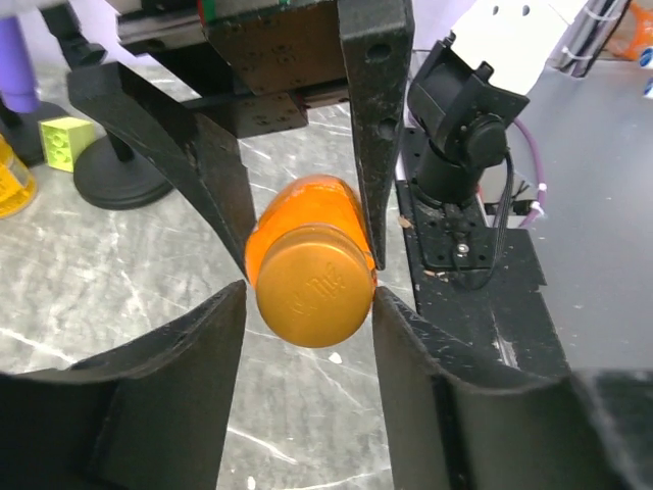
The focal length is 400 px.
The left/right displacement of the cap at pixel (316, 280) relative to the tool tip is 3 millimeters right.
In this image, the depth of the cap at pixel (316, 280) is roughly 130 millimeters.
The side-to-side move that centers the gripper on the bottle at pixel (309, 260) is 1 millimeter right.
